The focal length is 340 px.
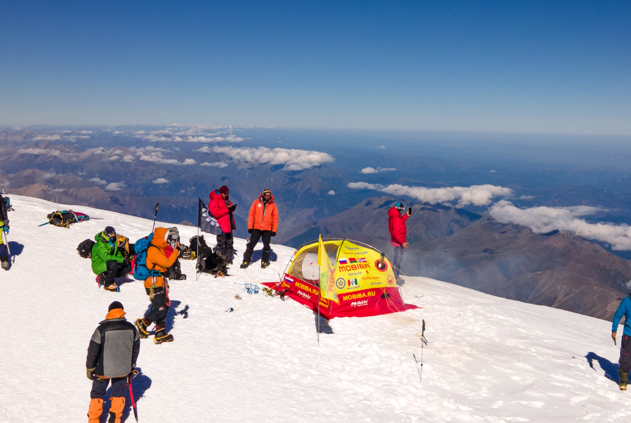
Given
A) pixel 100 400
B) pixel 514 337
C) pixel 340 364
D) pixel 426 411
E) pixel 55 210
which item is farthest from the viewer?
pixel 55 210

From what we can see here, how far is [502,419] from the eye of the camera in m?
7.28

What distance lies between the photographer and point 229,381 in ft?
25.1

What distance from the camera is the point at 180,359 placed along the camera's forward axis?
826cm

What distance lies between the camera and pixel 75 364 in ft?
24.6

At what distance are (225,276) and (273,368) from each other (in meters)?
6.15

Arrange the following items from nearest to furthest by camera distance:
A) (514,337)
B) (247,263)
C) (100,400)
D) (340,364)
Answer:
1. (100,400)
2. (340,364)
3. (514,337)
4. (247,263)

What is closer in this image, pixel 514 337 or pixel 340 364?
pixel 340 364

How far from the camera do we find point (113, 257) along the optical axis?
11523 mm

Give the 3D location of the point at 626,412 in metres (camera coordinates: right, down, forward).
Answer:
(7.34, 4.75, 7.74)

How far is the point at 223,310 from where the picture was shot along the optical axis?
1132 centimetres

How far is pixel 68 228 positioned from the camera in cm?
1603

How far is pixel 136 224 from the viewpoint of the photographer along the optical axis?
19.3 metres

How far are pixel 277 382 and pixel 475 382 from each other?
5170 millimetres

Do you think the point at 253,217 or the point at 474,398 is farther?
the point at 253,217

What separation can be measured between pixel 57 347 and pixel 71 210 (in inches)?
473

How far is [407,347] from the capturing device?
1008 cm

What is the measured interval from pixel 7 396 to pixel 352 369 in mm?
7020

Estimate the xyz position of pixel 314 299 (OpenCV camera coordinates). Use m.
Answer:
(-0.03, 3.14, 11.98)

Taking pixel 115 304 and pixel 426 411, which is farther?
pixel 426 411

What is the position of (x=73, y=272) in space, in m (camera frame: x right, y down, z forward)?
(-8.46, 2.18, 12.23)

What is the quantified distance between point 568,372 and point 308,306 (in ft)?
26.4

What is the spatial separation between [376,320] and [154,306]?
22.8 ft
